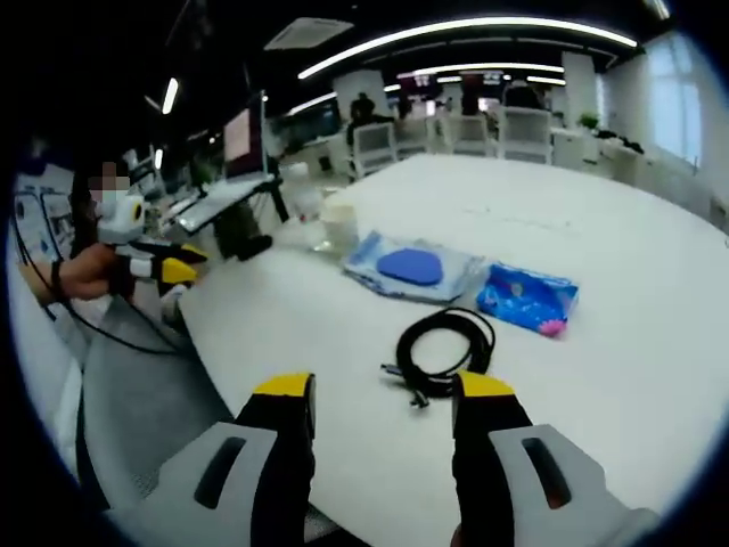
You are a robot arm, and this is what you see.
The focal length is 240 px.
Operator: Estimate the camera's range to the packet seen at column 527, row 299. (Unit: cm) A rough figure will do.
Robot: 26 cm
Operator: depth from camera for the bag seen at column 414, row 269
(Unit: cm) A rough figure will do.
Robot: 35 cm
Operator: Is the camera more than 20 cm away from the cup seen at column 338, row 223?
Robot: yes
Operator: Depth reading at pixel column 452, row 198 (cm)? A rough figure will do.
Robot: 58 cm
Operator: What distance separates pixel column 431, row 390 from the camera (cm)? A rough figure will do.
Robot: 20 cm
